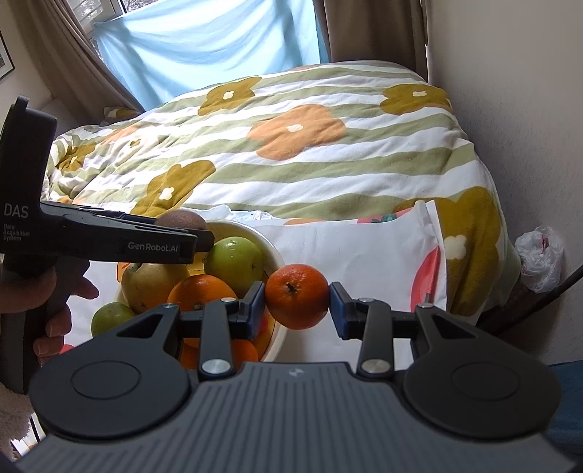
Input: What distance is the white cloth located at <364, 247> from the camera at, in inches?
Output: 10.3
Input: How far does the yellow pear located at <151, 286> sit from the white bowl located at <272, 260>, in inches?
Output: 4.4
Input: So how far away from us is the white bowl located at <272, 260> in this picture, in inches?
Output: 9.3
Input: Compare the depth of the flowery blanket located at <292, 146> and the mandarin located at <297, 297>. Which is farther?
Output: flowery blanket
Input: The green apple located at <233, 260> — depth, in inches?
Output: 8.8
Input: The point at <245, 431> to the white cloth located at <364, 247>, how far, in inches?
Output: 9.4
